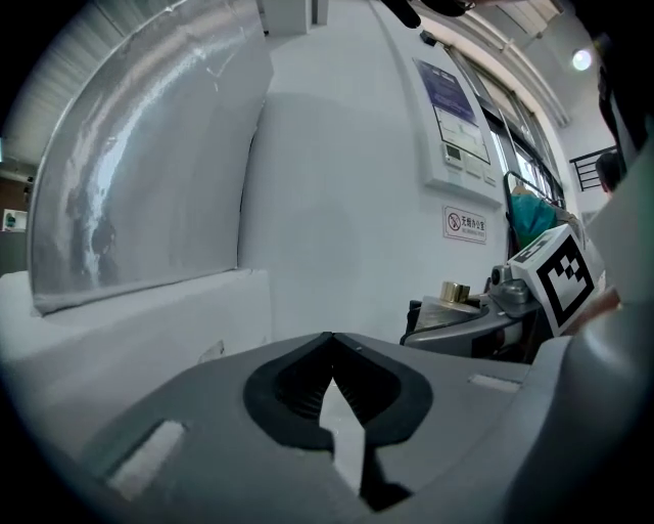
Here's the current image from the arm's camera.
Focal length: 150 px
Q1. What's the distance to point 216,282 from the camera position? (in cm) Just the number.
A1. 19.9

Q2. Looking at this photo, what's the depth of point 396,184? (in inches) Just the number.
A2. 16.9

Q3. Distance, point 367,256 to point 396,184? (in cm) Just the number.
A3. 24.7

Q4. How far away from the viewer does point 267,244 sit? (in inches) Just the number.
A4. 15.7

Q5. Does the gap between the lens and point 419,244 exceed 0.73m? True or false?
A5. False

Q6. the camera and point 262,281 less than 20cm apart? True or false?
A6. False

